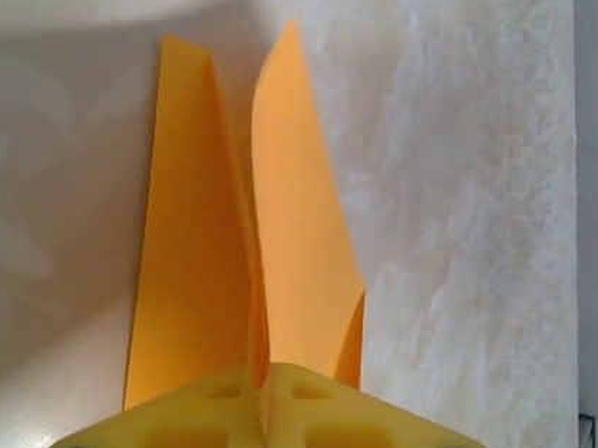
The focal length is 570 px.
Find the distance between the point at 35,395 and the camera. No need to be exact. Tell me briefly.
Maybe 98 millimetres.
Please tell me whether the point at 518,127 or the point at 542,214 is farther from the camera. Answer in a sentence.
I think the point at 542,214.
Identify the one closer to the camera: the point at 571,438 or the point at 396,33. Answer in a sentence.
The point at 396,33 is closer.
Give me the depth of the point at 481,295. No need to be exact. Answer in a sentence.
The camera is 295 millimetres from the point at 481,295.
The point at 35,395 is how far from the point at 571,438? No need to be exact. Tell me briefly.
Estimated: 534 millimetres.
Does the point at 347,259 fall at a range of less than 370 millimetres from the camera? Yes or no?
yes
Distance from the point at 347,259 to the point at 518,127? No need to be exact. Tell me briefly.
Roughly 201 millimetres in a straight line.
